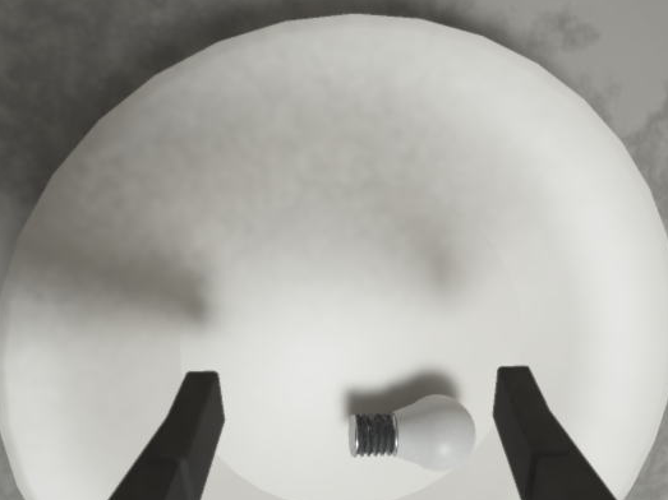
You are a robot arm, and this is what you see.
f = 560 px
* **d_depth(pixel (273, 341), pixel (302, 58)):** 2.8 cm
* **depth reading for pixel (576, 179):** 14.7 cm
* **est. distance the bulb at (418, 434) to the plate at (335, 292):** 4.5 cm
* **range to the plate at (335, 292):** 15.8 cm
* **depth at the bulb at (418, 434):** 15.0 cm
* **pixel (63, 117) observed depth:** 14.5 cm
